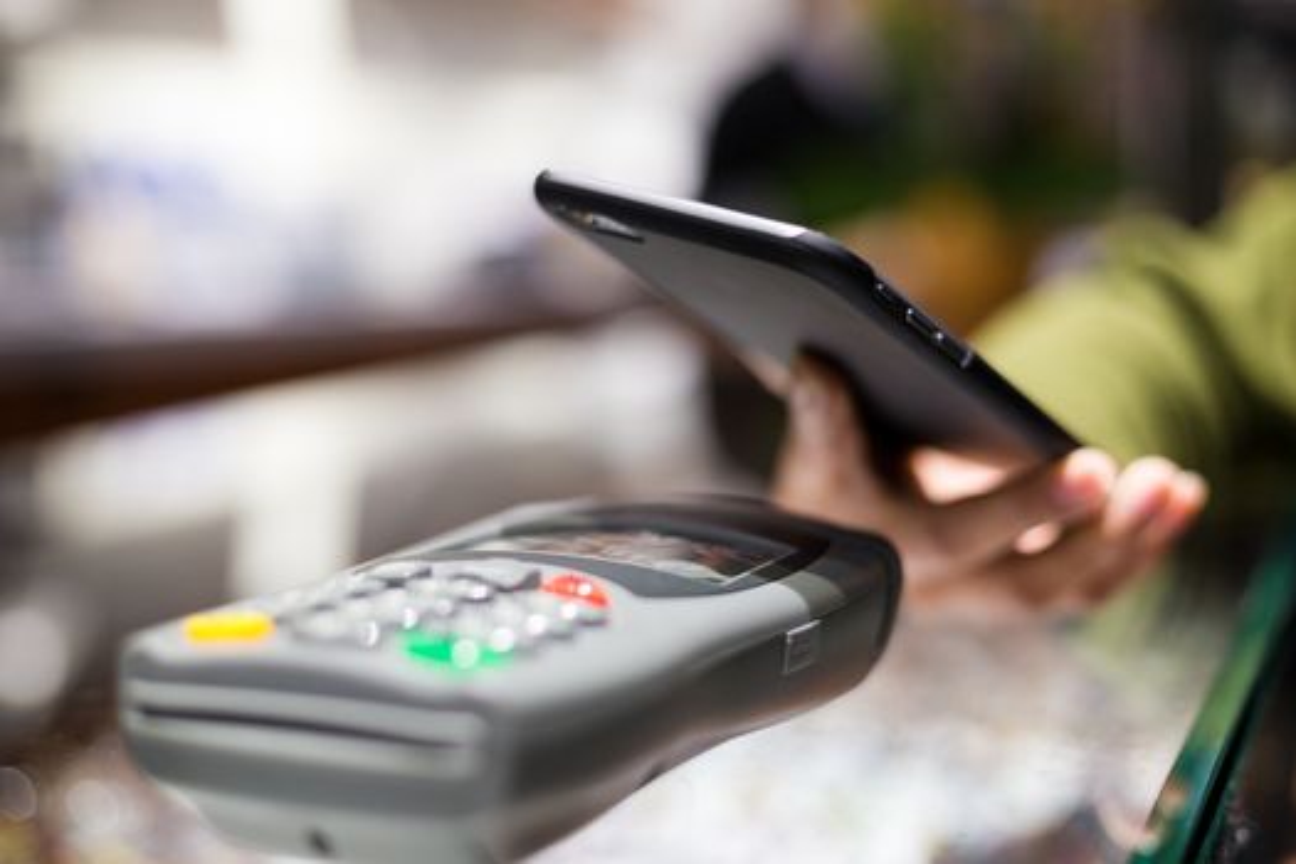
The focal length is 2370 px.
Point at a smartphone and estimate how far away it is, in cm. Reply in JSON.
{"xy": [813, 319], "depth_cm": 47.7}
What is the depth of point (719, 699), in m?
0.41
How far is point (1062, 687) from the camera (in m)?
0.60
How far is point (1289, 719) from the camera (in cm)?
53.0
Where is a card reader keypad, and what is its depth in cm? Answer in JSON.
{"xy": [428, 613], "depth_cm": 39.4}
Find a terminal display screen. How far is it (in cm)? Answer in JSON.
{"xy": [650, 551], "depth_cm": 45.1}
